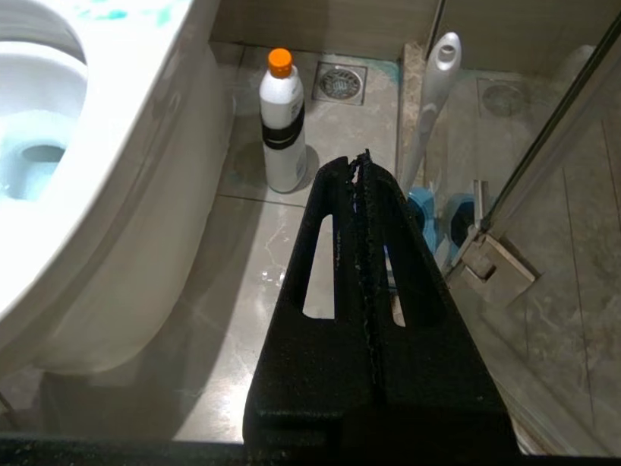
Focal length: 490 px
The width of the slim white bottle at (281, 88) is 6 cm.
